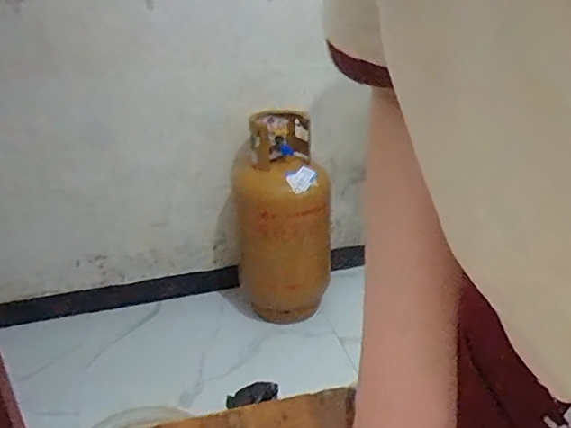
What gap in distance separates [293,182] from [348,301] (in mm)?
535

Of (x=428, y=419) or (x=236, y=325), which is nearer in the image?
(x=428, y=419)

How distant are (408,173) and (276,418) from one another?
11.03 inches

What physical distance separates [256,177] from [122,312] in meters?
0.72

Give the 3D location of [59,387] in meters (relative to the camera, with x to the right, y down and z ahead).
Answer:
(-0.721, 0.554, 1.679)

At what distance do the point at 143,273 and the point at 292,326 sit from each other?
23.35 inches

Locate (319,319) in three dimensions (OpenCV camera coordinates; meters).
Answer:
(0.115, 0.359, 1.783)

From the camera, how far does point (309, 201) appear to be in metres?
1.63

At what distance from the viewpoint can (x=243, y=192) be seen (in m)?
1.64

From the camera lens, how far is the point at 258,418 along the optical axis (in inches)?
19.90

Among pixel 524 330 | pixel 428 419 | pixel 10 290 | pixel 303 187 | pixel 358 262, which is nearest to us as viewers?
pixel 524 330

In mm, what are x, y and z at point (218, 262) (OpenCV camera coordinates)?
(-257, 185, 2013)

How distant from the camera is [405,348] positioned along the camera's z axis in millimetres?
284

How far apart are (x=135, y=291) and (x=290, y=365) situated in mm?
639

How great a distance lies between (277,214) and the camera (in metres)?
1.59

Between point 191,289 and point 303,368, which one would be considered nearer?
point 303,368

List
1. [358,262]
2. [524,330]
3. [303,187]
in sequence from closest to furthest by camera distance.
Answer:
[524,330] < [303,187] < [358,262]

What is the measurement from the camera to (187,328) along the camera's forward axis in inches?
75.16

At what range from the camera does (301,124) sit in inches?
67.99

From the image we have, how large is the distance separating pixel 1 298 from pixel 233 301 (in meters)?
0.80

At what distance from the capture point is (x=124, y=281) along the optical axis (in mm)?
1912

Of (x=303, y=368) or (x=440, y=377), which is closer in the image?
(x=440, y=377)

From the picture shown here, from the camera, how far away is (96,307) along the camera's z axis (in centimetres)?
186.0
